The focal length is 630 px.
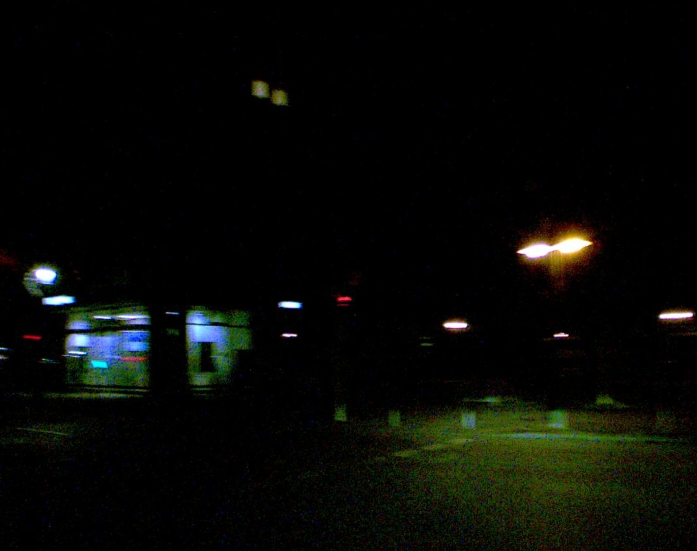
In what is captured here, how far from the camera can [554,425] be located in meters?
11.2

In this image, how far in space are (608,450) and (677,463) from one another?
1.38 m

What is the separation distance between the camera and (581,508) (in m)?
5.70

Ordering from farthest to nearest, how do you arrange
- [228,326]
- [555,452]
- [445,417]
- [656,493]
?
[228,326] > [445,417] > [555,452] > [656,493]

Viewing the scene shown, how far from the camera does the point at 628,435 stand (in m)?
9.75

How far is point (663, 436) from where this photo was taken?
9.44m

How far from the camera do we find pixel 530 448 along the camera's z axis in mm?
9475

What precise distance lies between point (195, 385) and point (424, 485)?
67.9 ft

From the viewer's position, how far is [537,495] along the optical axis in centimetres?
631

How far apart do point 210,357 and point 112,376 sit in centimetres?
600

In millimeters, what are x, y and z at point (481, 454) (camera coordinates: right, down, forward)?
(1961, 2605, 9062)

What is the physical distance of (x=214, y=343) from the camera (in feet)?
91.4

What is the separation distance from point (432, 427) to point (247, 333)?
17438 mm

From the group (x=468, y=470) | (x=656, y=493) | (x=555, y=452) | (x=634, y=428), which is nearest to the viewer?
(x=656, y=493)

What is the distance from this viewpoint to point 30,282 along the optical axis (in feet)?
99.5

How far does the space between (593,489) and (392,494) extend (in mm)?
2273

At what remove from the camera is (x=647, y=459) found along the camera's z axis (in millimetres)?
7979

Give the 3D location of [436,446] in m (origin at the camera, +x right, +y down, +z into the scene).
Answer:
(1.41, 2.72, 10.05)

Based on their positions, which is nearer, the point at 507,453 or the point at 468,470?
the point at 468,470

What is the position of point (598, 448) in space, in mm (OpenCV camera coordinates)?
(3866, 2607, 9105)

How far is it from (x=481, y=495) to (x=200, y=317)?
78.1 ft

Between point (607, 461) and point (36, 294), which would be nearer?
point (607, 461)

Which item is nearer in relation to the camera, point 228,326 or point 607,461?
point 607,461
